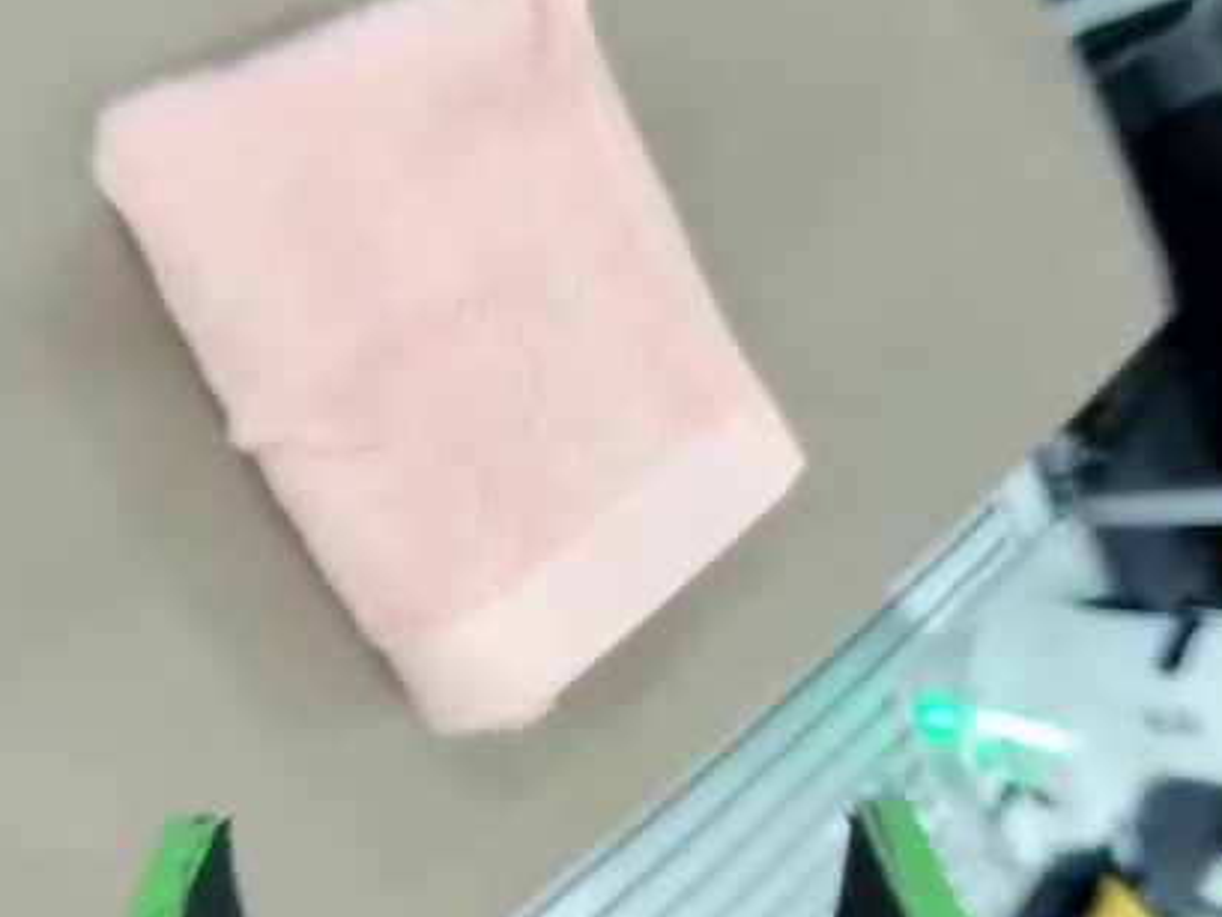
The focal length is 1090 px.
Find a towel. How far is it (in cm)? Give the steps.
Location: (404, 222)
Opposite edges: (320, 32), (602, 655)
Apparent span = sqrt((602 - 320)^2 + (655 - 32)^2) = 684 px
Physical span ≈ 24.1 cm
Depth = focal length * physical span / apparent span = 1090 * 24.1 / 684 = 38.4 cm
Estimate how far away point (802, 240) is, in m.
0.536
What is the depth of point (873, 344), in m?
0.557
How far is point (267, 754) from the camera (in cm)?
39.2
